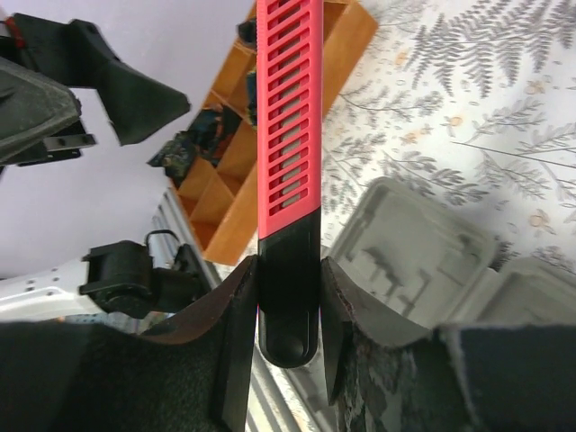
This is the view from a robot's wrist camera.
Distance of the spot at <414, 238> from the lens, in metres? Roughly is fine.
0.29
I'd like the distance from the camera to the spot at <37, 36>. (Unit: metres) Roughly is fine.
0.25
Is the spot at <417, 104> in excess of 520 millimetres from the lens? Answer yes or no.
no
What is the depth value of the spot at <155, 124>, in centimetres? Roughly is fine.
27
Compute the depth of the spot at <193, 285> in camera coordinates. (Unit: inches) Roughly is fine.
20
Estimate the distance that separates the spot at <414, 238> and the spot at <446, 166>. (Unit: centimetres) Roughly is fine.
7
